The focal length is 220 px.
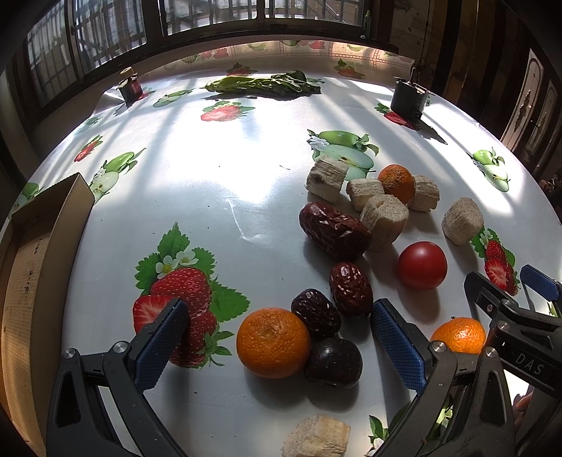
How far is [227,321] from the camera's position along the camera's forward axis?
10.8 cm

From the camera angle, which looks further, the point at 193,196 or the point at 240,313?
the point at 193,196

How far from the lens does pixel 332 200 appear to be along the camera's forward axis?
5.66 inches

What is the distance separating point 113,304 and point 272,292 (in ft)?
0.36

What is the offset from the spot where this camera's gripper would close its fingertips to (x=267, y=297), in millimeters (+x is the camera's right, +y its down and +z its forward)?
(-7, -1, -14)

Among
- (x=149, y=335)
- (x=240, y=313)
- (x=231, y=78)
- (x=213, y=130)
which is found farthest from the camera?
(x=231, y=78)

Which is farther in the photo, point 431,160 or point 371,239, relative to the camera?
point 431,160

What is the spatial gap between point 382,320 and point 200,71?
2.038 feet

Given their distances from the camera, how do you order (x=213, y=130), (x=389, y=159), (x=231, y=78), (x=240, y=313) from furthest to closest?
(x=231, y=78) → (x=213, y=130) → (x=389, y=159) → (x=240, y=313)

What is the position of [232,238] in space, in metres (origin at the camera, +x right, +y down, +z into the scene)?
(-0.031, 0.001, 0.138)

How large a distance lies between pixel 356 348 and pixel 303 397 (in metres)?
0.04

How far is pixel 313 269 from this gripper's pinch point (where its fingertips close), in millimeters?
25

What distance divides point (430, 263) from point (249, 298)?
0.10m

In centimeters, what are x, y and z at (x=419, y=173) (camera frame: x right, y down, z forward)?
(14.5, -6.6, 18.3)

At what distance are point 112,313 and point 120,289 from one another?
0.02 m

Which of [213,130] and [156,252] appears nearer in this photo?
[156,252]

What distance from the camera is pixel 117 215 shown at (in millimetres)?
152

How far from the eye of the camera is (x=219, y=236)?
0.455 ft

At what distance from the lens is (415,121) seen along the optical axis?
0.867 feet

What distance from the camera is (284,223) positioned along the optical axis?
145 mm

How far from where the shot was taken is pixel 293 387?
0.290ft

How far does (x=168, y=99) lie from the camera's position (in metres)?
0.32

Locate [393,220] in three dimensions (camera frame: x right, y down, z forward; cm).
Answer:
(6.4, -0.9, 10.9)

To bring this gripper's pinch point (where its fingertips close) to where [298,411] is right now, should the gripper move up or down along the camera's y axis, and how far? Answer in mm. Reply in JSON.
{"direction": "down", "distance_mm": 51}

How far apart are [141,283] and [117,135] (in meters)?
0.30

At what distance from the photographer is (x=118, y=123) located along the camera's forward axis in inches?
11.36

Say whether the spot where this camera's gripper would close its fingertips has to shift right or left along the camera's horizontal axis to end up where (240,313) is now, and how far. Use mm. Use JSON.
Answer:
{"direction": "left", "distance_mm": 21}
